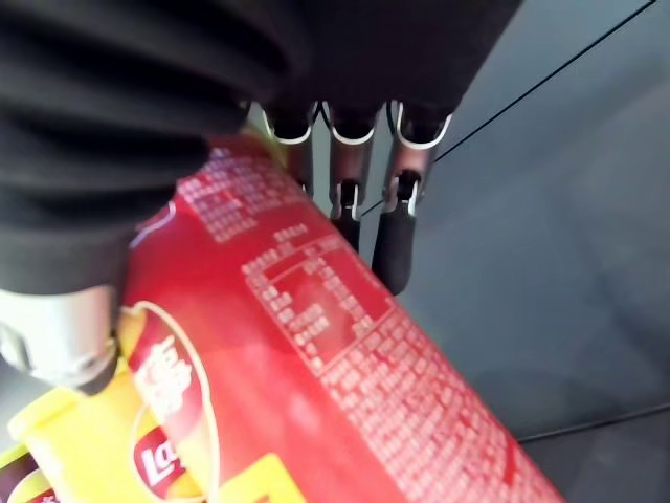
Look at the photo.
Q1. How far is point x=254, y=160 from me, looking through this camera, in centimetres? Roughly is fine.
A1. approx. 9 cm

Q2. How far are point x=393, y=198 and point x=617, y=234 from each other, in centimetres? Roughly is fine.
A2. approx. 15 cm

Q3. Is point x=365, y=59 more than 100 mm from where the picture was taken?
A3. no

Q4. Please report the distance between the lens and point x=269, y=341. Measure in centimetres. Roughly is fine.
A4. approx. 7 cm

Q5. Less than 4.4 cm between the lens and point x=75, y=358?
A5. no

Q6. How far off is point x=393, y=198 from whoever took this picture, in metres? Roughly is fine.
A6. approx. 0.12 m

